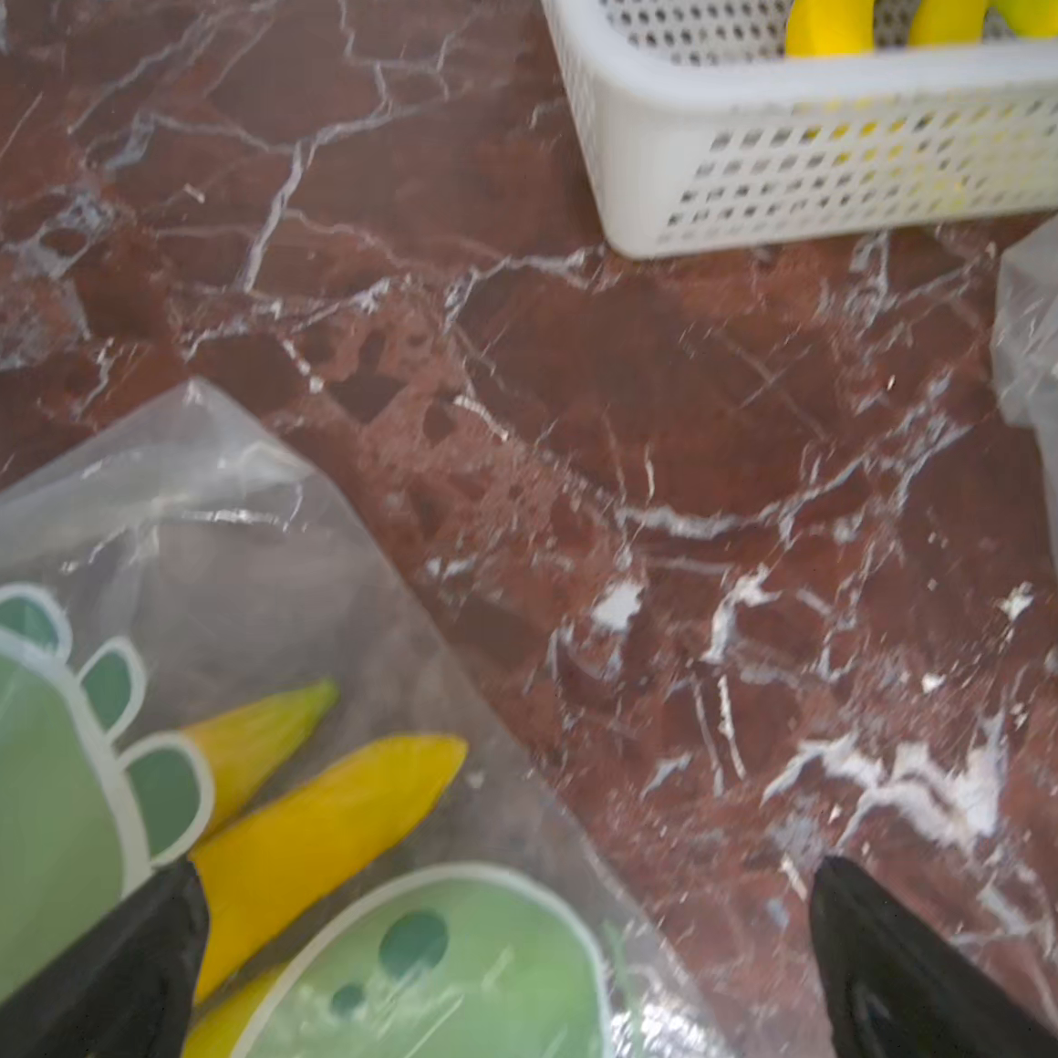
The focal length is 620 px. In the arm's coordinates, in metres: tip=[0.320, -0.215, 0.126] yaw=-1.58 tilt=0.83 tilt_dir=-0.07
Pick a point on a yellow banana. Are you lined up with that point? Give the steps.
Yellow banana: pixel (305, 841)
Where the gripper would land if lowered vertically: (486, 836)
Error right in the picture ~ -0.052 m
Error up in the picture ~ 0.002 m
Picture right, in the arm's axes = (cos(yaw), sin(yaw)) = (cos(-1.58), sin(-1.58)) = (-0.009, -1.000)
Picture up, in the arm's axes = (-sin(yaw), cos(yaw)) = (1.000, -0.009)
Move = error right * picture right + error up * picture up = -0.052 * (-0.009, -1.000) + 0.002 * (1.000, -0.009) = (0.002, 0.052) m
Target = tip + move = (0.320, -0.215) + (0.002, 0.052) = (0.322, -0.163) m
Distance to move = sqrt(0.002**2 + 0.052**2) = 0.052 m
Lined up (within 0.02 m)? 0.052 >= 0.02, so no
